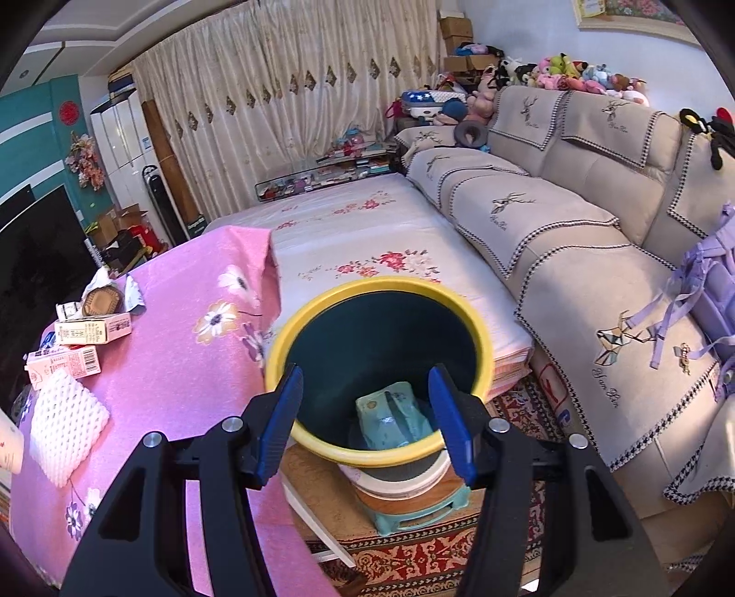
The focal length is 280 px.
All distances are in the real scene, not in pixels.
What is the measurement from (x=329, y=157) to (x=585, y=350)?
7.955 ft

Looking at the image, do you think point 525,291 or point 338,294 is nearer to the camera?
point 338,294

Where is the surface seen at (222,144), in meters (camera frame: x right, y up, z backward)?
(-1.376, 1.509, -2.177)

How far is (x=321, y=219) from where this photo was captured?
1.73 meters

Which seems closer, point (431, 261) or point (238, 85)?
point (431, 261)

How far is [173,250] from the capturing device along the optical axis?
0.42m

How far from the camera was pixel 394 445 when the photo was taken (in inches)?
14.74

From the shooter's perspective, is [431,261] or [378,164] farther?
[378,164]

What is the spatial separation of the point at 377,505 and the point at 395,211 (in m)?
1.52

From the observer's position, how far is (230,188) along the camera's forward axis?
2.45 meters

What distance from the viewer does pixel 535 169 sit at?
4.017ft

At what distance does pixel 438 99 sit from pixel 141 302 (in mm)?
2199

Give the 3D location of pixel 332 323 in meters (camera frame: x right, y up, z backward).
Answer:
(-0.042, -0.030, -0.363)

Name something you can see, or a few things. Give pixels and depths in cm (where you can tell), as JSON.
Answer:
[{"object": "teal packet", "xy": [391, 415], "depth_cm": 40.5}, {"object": "beige sofa", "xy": [573, 220], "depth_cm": 74.0}, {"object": "patterned rug", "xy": [413, 555]}]

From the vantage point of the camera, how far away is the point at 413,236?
1369 millimetres

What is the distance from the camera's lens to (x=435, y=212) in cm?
155.0

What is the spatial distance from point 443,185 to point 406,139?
75.8cm

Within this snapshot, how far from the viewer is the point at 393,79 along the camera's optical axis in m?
2.01
